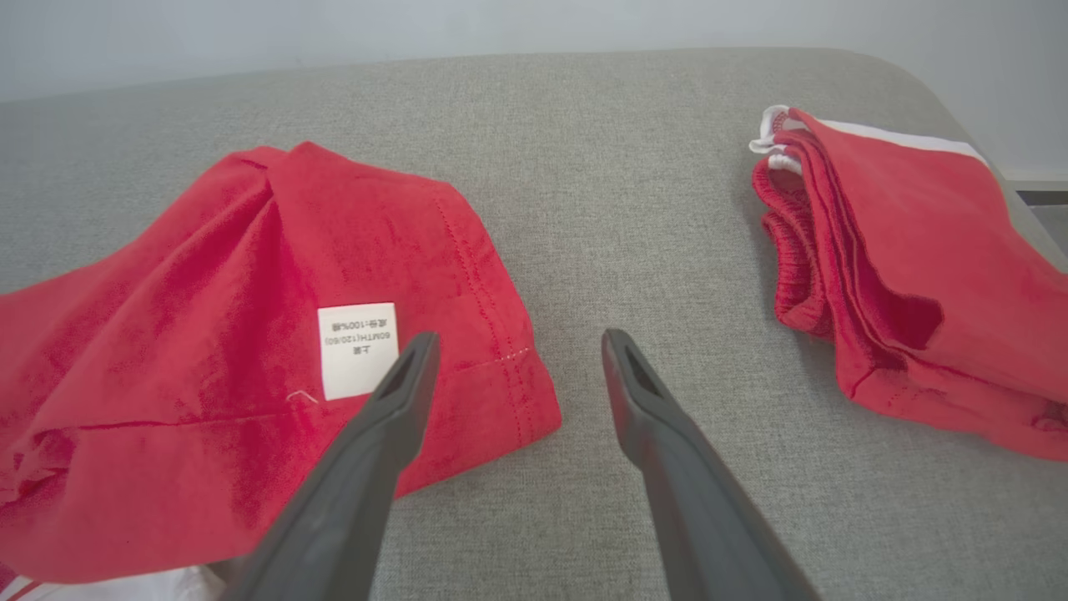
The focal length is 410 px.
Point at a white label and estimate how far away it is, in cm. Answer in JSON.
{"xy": [357, 326], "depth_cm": 14.6}
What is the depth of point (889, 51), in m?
0.452
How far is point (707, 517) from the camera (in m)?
0.063
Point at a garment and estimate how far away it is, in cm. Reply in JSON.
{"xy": [918, 282], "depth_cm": 15.3}
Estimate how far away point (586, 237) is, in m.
0.215
